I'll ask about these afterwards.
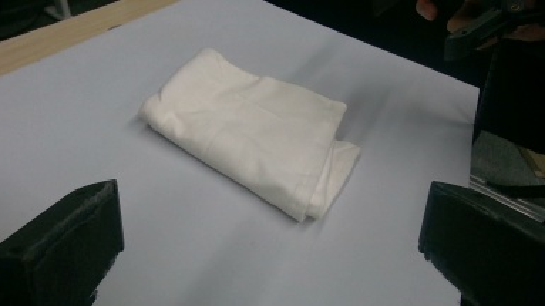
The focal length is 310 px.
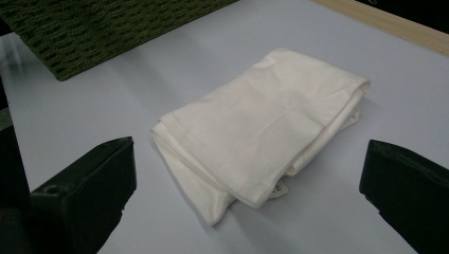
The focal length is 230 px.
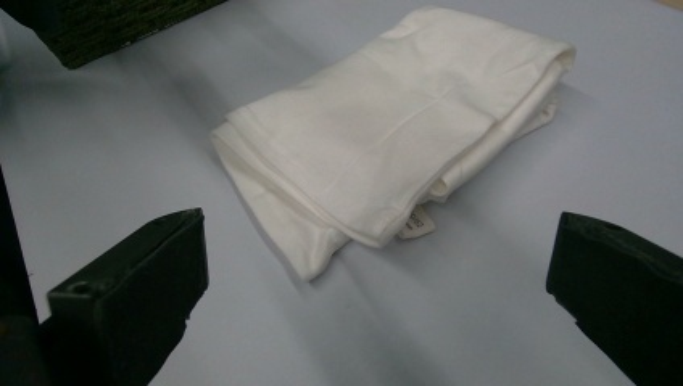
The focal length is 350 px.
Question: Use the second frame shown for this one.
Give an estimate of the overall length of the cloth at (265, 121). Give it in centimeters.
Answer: 22

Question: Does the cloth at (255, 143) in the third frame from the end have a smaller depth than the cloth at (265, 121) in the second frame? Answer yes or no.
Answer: no

